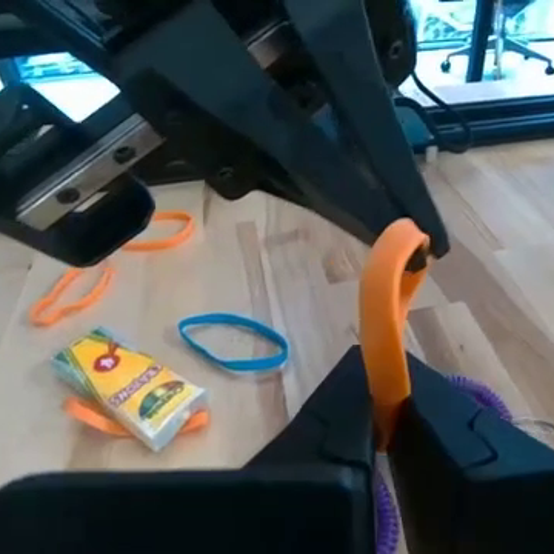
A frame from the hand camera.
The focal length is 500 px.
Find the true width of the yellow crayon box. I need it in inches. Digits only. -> 1.5
